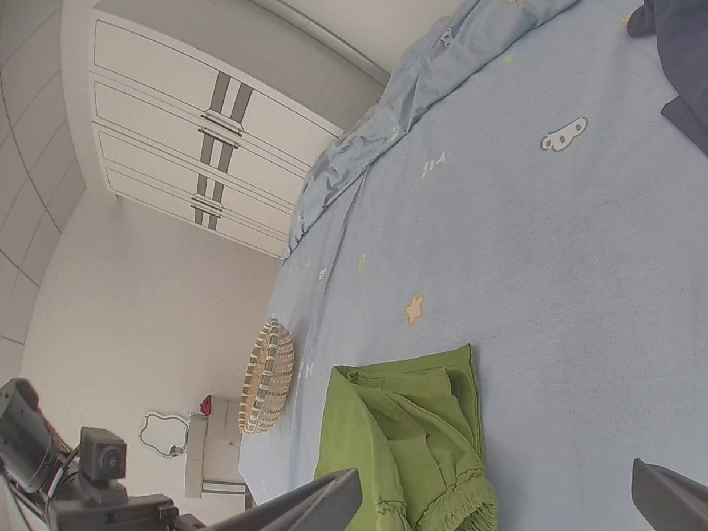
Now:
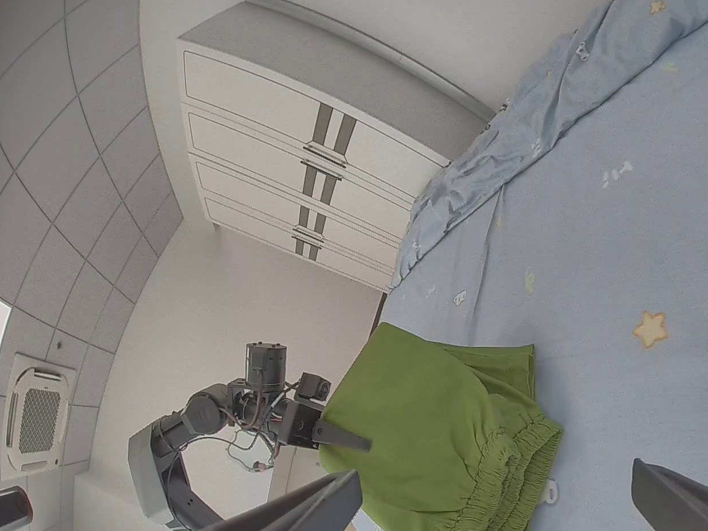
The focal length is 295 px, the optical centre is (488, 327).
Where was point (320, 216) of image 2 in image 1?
[218, 184]
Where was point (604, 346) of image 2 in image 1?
[388, 322]
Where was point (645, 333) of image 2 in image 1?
[411, 312]
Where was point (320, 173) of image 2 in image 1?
[218, 141]
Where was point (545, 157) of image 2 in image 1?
[401, 140]
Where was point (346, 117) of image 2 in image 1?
[243, 85]
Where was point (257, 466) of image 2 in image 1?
[174, 450]
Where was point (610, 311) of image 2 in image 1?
[396, 291]
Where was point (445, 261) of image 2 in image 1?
[320, 237]
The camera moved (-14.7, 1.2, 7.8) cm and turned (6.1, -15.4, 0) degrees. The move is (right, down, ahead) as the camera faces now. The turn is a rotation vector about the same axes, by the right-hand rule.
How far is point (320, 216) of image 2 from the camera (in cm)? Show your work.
In image 1: (218, 184)
Lens distortion: too large to triangulate
Estimated depth ~ 170.5 cm
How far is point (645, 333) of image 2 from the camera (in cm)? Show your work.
In image 1: (411, 312)
Lens distortion: too large to triangulate
Estimated depth ~ 26.1 cm
